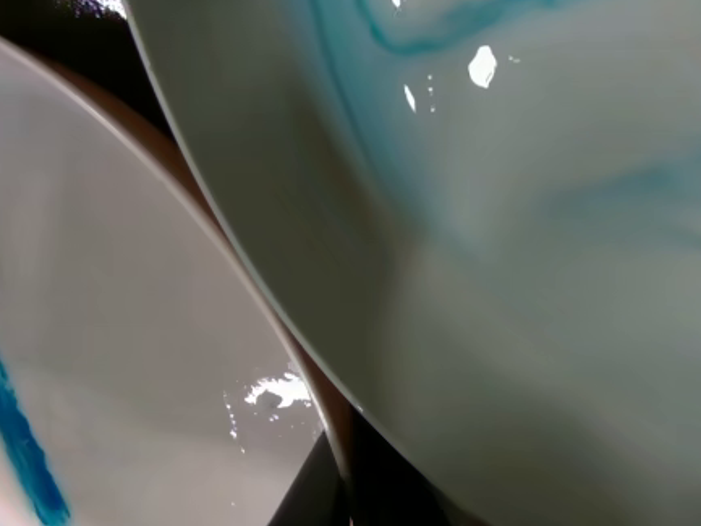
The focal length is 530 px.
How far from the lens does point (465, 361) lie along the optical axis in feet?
0.266

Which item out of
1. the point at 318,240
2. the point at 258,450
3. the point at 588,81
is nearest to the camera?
the point at 588,81

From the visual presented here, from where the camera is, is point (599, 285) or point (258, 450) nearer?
point (599, 285)

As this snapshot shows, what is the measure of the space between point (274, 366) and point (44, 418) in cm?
7.7

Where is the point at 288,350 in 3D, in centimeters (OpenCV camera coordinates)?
(-1.1, 1.6, 9.7)

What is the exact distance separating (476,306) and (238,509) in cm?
7.7

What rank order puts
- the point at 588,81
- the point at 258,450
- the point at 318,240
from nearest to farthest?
the point at 588,81
the point at 318,240
the point at 258,450

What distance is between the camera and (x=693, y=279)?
68 millimetres

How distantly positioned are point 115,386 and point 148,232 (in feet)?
0.139

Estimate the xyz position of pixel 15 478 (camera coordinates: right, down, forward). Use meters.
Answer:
(-0.095, 0.061, 0.151)

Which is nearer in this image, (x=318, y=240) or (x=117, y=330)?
(x=318, y=240)

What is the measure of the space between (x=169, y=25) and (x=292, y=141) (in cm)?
2.5

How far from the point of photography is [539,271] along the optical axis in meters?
0.075

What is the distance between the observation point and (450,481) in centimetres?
8.0

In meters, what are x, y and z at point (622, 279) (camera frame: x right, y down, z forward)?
(0.037, 0.002, 0.071)

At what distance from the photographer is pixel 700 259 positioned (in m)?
0.067

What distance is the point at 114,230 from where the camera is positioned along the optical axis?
107 millimetres

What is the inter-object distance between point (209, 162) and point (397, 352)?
0.043 meters

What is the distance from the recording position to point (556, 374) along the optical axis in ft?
0.256

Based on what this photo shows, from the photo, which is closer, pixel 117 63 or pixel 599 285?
pixel 599 285

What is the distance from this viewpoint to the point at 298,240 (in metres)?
0.086

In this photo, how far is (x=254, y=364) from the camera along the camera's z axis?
0.339ft
